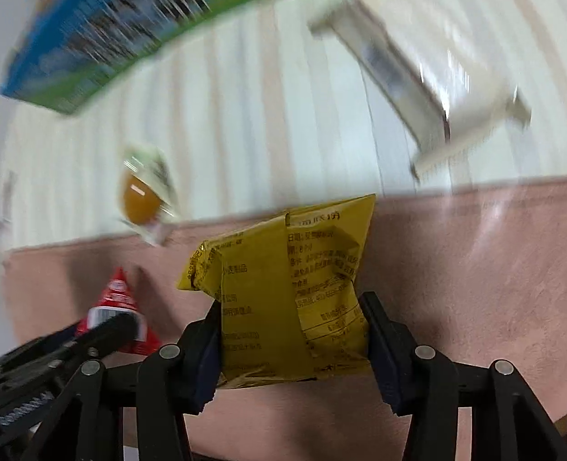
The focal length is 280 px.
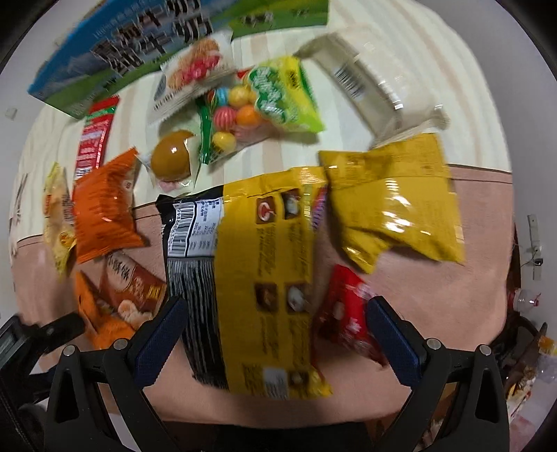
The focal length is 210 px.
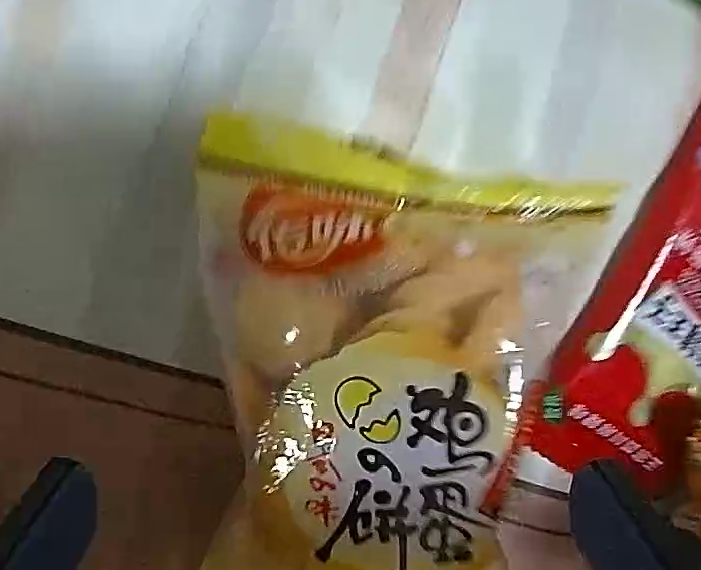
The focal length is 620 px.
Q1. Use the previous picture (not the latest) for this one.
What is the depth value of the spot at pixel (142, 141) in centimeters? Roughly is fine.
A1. 22cm

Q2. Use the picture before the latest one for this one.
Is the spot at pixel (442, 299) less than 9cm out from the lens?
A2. no

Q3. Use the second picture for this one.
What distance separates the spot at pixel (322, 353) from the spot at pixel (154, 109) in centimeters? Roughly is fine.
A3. 33cm

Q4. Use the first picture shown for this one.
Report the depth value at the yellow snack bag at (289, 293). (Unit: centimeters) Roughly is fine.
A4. 9cm

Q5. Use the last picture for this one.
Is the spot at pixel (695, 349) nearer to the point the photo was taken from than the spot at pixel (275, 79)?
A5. no

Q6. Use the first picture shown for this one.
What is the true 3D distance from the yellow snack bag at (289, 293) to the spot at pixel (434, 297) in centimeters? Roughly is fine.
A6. 12cm

